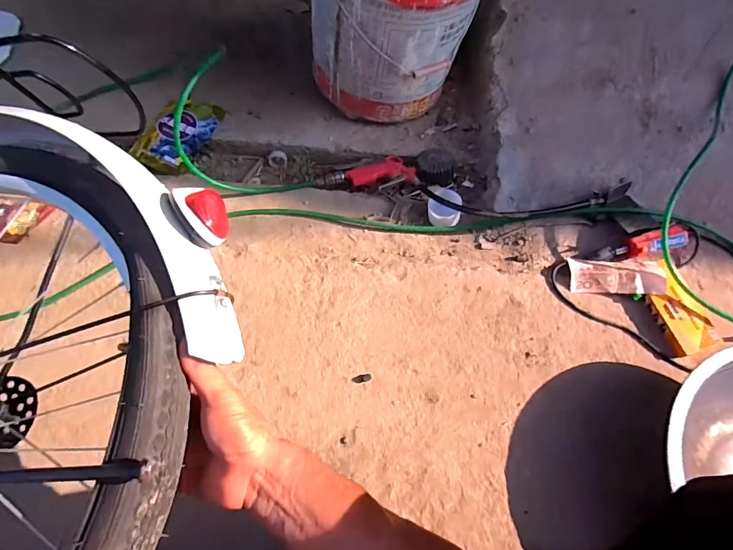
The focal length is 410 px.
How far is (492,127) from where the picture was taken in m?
0.76

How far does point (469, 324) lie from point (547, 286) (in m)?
0.16

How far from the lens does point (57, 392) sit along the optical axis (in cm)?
57.3

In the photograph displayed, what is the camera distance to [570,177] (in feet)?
2.40

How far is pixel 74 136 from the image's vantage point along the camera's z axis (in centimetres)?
37.0

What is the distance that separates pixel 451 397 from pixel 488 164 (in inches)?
17.10

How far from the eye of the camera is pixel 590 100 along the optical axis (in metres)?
0.75

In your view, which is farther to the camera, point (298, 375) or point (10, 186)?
point (298, 375)

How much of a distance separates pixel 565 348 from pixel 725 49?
670 millimetres

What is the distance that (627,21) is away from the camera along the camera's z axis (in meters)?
0.80

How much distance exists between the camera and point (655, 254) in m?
0.69

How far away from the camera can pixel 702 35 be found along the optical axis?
79.0cm

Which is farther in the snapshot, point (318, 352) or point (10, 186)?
point (318, 352)

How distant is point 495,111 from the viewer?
2.498 ft

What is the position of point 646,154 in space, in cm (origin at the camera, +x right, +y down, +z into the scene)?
(49.2, -21.2, 72.1)

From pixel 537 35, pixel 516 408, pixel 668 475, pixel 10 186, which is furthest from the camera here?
pixel 537 35

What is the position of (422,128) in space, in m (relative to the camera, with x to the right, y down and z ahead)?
(0.111, -0.291, 0.815)

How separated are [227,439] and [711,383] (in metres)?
0.69

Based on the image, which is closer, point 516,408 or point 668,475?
point 668,475

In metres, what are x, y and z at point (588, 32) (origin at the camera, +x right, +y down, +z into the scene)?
(0.428, -0.467, 0.788)

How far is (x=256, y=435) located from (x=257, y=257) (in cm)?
39.6

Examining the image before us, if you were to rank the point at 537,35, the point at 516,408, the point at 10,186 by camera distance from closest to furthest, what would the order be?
the point at 10,186 → the point at 516,408 → the point at 537,35
